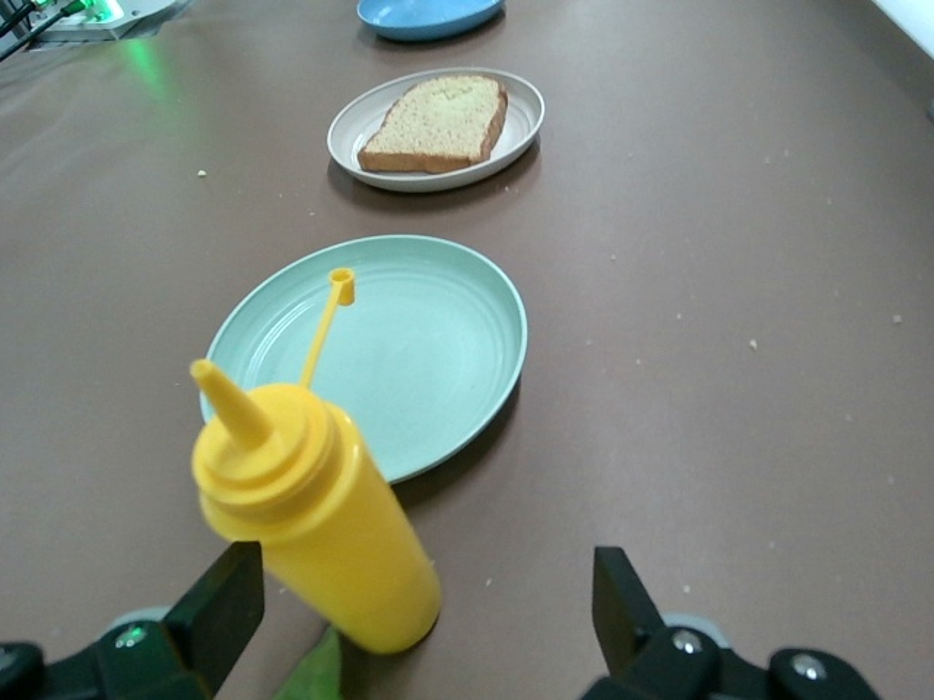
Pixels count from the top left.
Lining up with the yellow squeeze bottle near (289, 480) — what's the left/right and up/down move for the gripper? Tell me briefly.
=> Move the gripper 3.4 centimetres left and 3.1 centimetres up.
